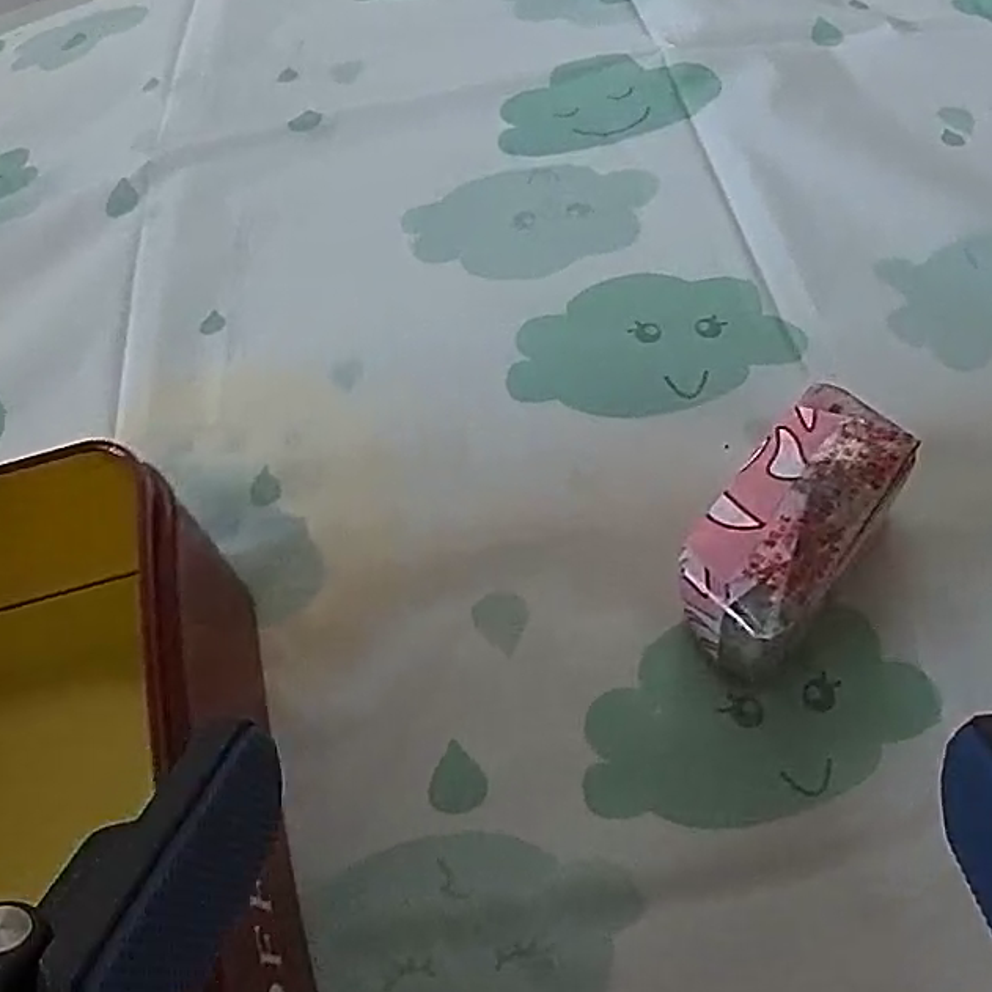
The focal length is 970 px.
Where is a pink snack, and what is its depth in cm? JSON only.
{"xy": [764, 558], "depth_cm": 16.2}
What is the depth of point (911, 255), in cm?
24.0
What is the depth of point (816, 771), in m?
0.170
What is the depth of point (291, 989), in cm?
13.8
